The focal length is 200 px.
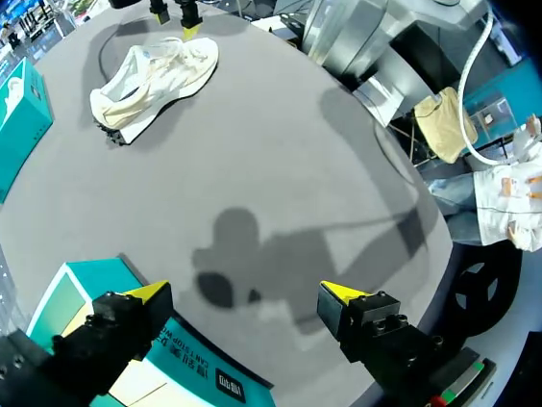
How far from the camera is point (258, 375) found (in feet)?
0.888

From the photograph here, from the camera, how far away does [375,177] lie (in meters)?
0.400

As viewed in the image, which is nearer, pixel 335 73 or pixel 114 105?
pixel 114 105

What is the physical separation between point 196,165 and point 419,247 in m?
0.536

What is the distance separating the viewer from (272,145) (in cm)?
35.5

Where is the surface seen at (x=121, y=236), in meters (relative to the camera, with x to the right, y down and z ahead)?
(-0.245, 0.052, 0.266)

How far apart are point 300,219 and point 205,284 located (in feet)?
0.616

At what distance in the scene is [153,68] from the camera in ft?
0.752

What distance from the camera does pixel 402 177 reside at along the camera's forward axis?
0.424 meters

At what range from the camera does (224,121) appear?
13.55 inches

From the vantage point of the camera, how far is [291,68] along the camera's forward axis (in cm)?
40.9

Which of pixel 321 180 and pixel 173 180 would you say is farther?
pixel 321 180

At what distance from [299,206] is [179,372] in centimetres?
30.6

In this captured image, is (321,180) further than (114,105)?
Yes

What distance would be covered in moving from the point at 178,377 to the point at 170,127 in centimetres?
38.2

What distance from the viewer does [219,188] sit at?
1.050ft

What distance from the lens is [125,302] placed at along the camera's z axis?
0.058m

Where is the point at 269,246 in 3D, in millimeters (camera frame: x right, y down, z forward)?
(-2, 69, 321)

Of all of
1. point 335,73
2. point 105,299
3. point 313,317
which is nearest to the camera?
point 105,299

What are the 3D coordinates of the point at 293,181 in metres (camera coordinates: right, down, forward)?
(0.039, -0.038, 0.352)

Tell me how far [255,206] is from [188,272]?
0.493 ft

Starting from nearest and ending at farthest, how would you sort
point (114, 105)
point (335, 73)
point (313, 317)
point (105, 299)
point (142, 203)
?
1. point (105, 299)
2. point (114, 105)
3. point (142, 203)
4. point (313, 317)
5. point (335, 73)

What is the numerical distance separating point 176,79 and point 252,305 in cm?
40.5
